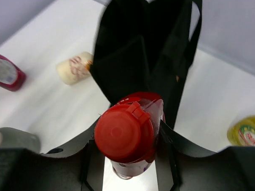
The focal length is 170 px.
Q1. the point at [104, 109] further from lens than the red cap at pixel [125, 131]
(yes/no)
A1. yes

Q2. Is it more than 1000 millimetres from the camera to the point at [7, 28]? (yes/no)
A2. no

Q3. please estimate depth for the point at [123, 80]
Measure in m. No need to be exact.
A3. 0.30 metres

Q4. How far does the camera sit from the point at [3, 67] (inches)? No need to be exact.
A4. 21 inches

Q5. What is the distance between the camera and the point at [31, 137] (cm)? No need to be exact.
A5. 48 centimetres

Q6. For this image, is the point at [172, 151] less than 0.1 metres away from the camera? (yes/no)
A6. yes

